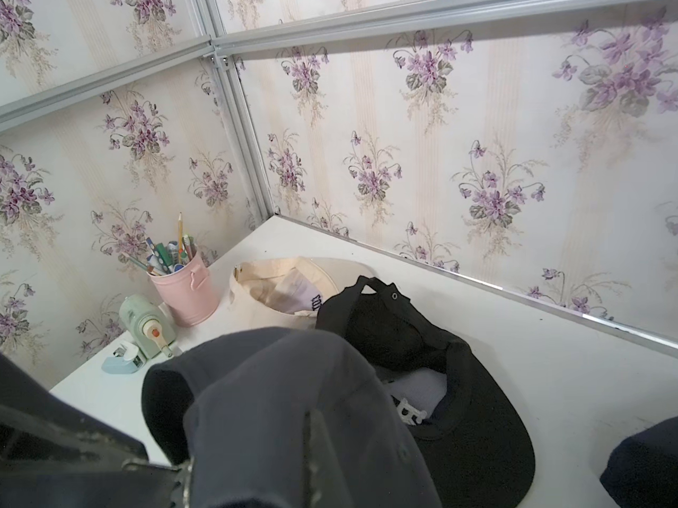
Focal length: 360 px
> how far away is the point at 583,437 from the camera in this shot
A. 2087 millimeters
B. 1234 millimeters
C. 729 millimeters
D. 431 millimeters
D
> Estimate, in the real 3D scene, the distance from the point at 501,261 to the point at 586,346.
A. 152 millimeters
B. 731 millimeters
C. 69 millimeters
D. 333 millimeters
A
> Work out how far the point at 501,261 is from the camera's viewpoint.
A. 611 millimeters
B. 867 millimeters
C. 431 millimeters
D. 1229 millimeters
A
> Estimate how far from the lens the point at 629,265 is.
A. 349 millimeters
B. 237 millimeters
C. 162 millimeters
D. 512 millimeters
D
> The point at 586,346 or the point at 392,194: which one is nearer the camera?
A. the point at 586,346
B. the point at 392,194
A
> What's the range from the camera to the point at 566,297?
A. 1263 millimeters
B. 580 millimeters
B
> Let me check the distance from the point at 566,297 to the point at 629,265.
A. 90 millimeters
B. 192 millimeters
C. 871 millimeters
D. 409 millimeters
A
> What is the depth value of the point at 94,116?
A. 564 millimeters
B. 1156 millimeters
A
